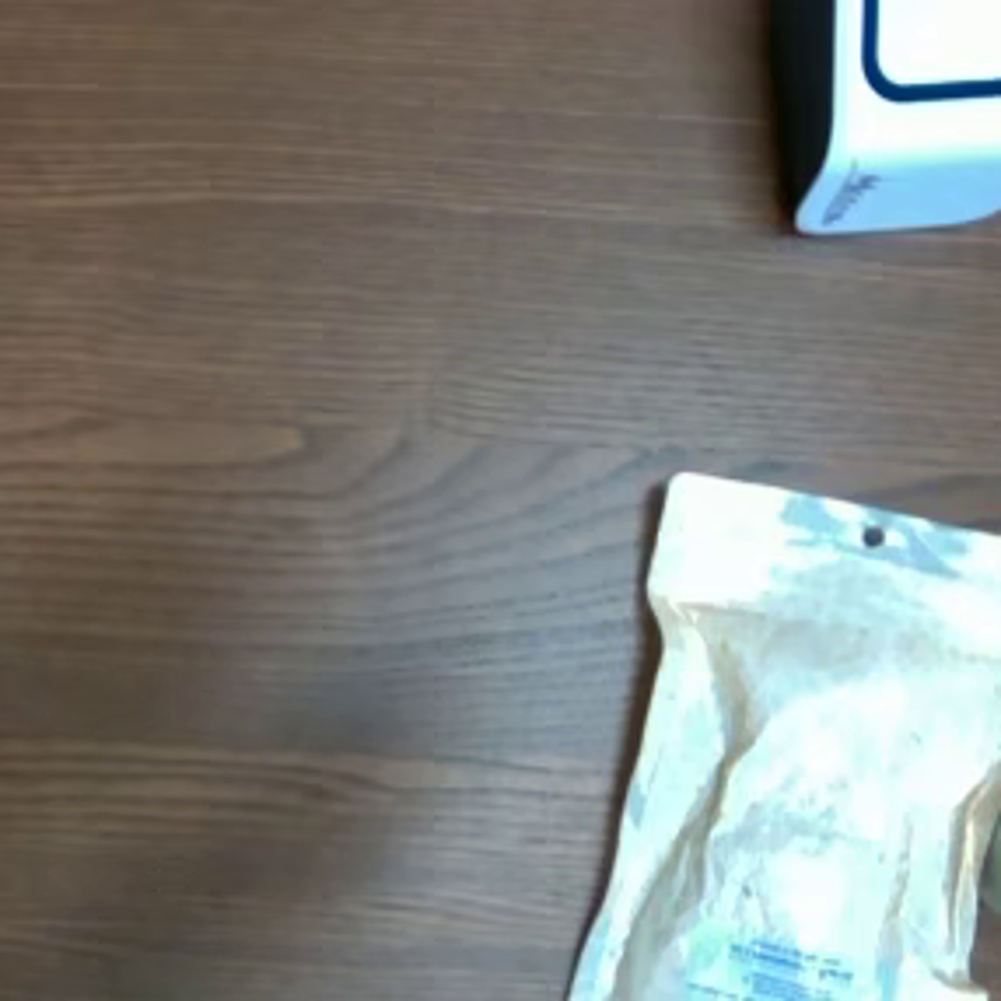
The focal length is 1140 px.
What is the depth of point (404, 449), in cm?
43.4
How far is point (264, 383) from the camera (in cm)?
43.1
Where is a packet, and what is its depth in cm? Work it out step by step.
Position in the image: (866, 628)
Endpoints: (636, 776), (986, 843)
Size in the image = √((986 − 636)² + (843 − 776)²) = 356 px
True size ≈ 13.1 cm
Depth = focal length × true size / size in the image = 1140 × 13.1 / 356 = 41.9 cm
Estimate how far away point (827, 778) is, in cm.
41.2
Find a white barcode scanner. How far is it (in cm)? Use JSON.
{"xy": [929, 85], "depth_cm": 38.5}
